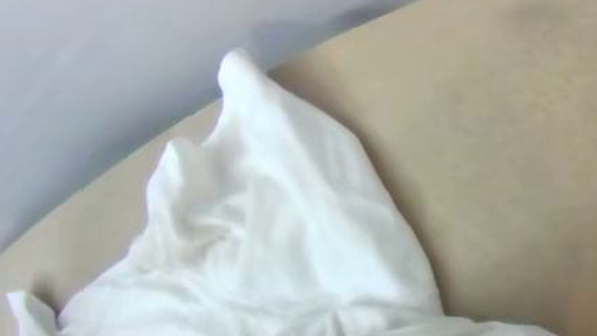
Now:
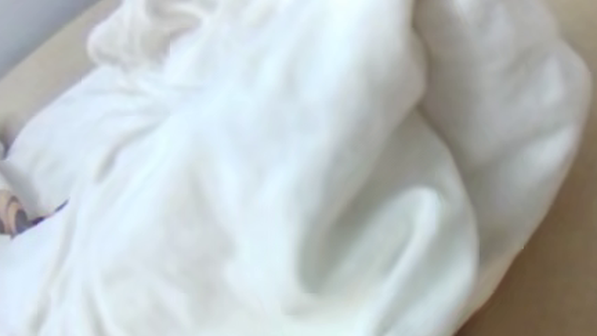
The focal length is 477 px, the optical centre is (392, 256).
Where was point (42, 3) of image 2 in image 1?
[54, 165]
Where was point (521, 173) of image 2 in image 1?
out of view
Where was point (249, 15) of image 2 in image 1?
[280, 239]
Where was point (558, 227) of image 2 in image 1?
out of view
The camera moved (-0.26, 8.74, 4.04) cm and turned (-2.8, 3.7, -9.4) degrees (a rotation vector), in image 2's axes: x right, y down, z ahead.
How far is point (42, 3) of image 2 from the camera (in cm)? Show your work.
Match in image 1: (54, 165)
Lens distortion: too large to triangulate
Depth by eye: about 34.6 cm
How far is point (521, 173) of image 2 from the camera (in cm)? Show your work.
Match in image 1: out of view, so can't triangulate
Depth by eye: about 13.0 cm
